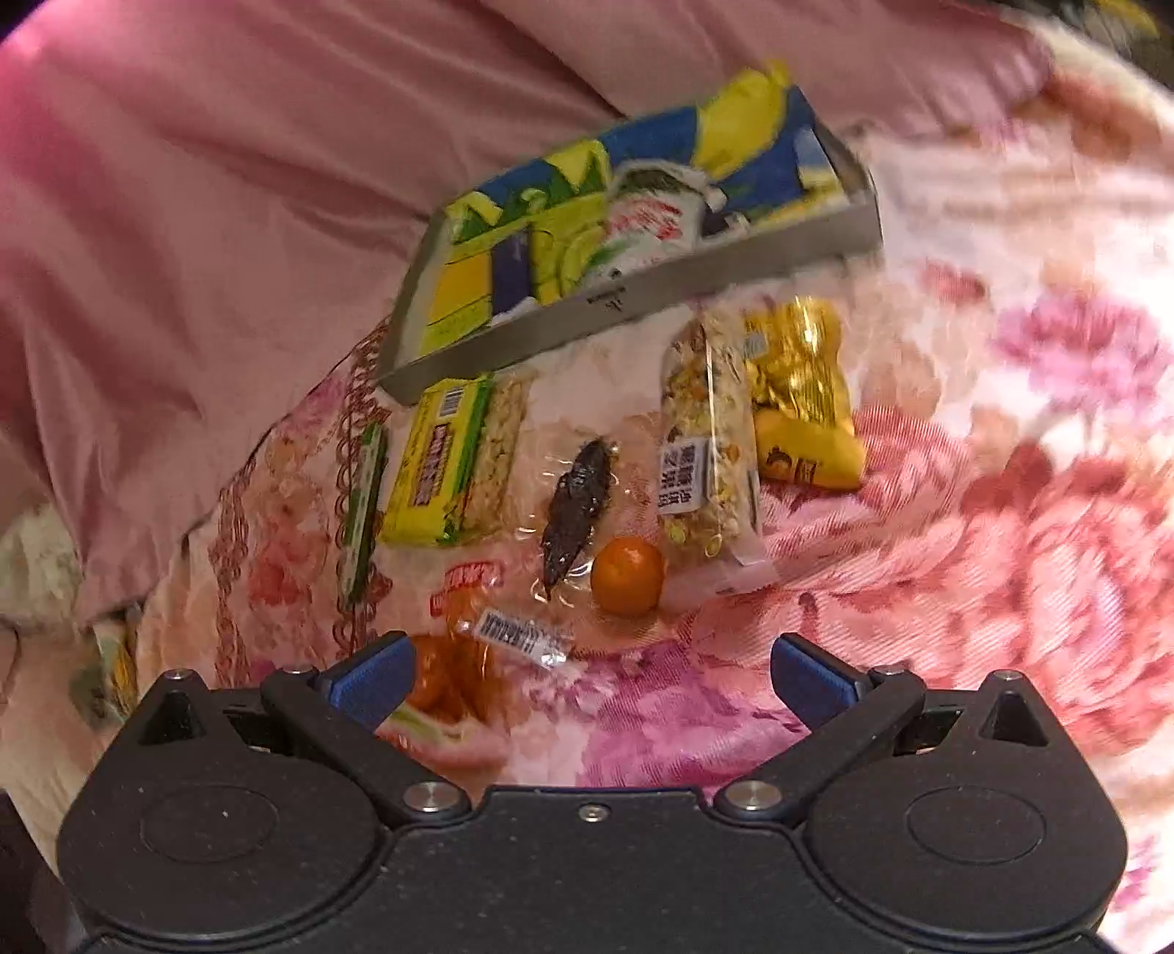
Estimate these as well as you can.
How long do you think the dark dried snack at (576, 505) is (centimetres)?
It comes to about 8.3 centimetres.
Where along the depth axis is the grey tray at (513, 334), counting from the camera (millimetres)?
328 millimetres or so.
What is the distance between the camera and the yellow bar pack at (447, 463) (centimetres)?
That's 29.4 centimetres.
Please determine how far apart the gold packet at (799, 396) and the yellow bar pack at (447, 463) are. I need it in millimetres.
About 186 millimetres, straight-line.
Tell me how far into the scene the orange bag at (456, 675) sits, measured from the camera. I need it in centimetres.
Estimated at 25.5 centimetres.
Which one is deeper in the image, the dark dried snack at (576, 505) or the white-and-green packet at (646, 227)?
I think the white-and-green packet.
